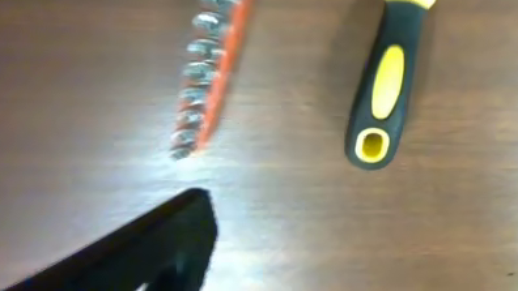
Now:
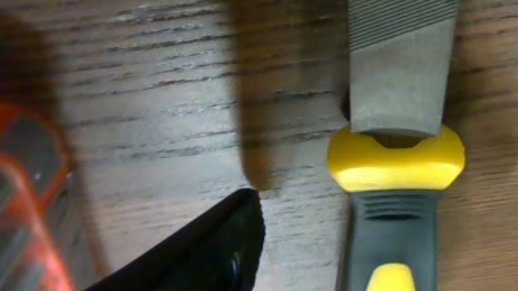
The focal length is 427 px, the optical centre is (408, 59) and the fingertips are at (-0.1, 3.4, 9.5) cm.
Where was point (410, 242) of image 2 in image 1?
[407, 33]
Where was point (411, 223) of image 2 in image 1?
[409, 22]
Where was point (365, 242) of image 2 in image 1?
[391, 28]
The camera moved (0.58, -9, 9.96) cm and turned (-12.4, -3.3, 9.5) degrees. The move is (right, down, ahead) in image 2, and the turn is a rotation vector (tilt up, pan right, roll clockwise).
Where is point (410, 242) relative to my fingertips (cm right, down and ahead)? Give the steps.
Same point in image 1: (407, 33)
Lens distortion: small
Without the rotation = (407, 33) rotated by (12.4, 3.3, -9.5) degrees = (420, -64)
Disparity in y = -64 − 242 = -306 px
Pixels from centre = -64 − 59 = -123 px
Depth = (focal length × move down − pixels from centre × move ahead) / disparity = (427 × (-9) − (-123) × 9.96) / (-306) = (-3843 − (-1225.08)) / (-306) = -2617.92 / (-306) = 8.6 cm
Right of the camera = (x − centre x) × depth / focal length = (410 − 408) × 8.6 / 427 = 0.0 cm
Down from the camera = (y − centre y) × depth / focal length = (242 − 59) × 8.6 / 427 = 3.7 cm
From the fingertips = (right, down, depth) − fingertips = (0.0, 3.7, 8.6) − (-0.1, 3.4, 9.5) = (0.1, 0.3, -0.9) cm
If I closed now, would that point be between the fingertips? yes
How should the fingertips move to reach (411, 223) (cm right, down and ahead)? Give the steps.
Same point in image 1: (409, 22)
Lens distortion: small
Without the rotation = (409, 22) rotated by (12.4, 3.3, -9.5) degrees = (420, -76)
Disparity in y = -76 − 223 = -299 px
Pixels from centre = -76 − 59 = -135 px
Depth = (focal length × move down − pixels from centre × move ahead) / disparity = (427 × (-9) − (-135) × 9.96) / (-299) = (-3843 − (-1344.6)) / (-299) = -2498.4 / (-299) = 8.4 cm
Right of the camera = (x − centre x) × depth / focal length = (411 − 408) × 8.4 / 427 = 0.1 cm
Down from the camera = (y − centre y) × depth / focal length = (223 − 59) × 8.4 / 427 = 3.2 cm
From the fingertips = (right, down, depth) − fingertips = (0.1, 3.2, 8.4) − (-0.1, 3.4, 9.5) = (0.2, -0.2, -1.1) cm
If I closed now, would that point be between the fingertips? yes
